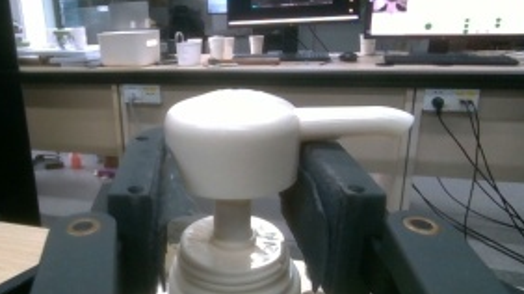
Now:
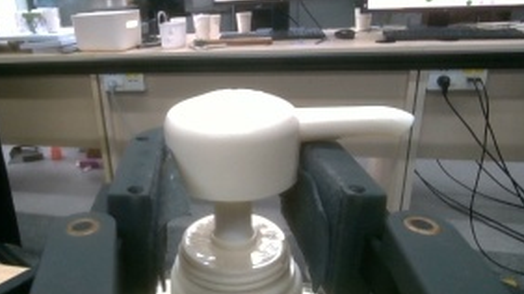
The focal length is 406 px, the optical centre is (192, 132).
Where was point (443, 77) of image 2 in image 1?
[437, 98]
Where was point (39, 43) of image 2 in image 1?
[67, 58]
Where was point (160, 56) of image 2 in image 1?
[176, 71]
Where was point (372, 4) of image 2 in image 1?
[375, 30]
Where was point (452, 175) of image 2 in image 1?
[448, 192]
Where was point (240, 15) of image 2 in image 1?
[253, 38]
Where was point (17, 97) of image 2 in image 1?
[45, 106]
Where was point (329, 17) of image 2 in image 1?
[337, 43]
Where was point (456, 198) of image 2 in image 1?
[454, 216]
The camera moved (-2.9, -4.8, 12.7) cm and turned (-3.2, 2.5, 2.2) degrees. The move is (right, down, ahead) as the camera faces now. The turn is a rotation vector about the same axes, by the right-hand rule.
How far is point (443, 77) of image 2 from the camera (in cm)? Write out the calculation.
Match in image 1: (437, 98)
Lens distortion: small
Corrected for the turn = (437, 98) rotated by (3.2, -2.5, -2.2) degrees = (413, 67)
Disparity in x = 413 - 443 = -30 px
Pixels from centre = 413 - 192 = 221 px
Depth = (focal length × move right - pixels from centre × move ahead) / disparity = (406 × (-2.9) - 221 × 12.7) / (-30) = (-1177.4 - 2806.7) / (-30) = -3984.1 / (-30) = 132.8 cm
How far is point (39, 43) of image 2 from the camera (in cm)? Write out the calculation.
Match in image 1: (67, 58)
Lens distortion: small
Corrected for the turn = (67, 58) rotated by (3.2, -2.5, -2.2) degrees = (42, 38)
Disparity in y = 38 - 43 = -5 px, too small to triangulate
Estimated depth ≈ 169.2 cm
